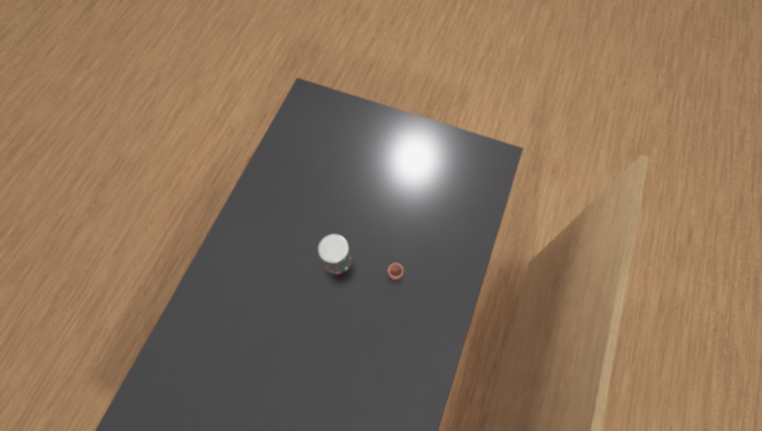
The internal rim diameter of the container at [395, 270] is 1.3 inches.
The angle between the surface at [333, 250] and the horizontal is 0 deg.
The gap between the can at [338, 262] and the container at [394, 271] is 4.1 inches.
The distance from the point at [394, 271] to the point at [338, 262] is 6.6 inches.
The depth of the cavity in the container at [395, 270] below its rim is 1.0 inches.
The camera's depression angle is 67 deg.
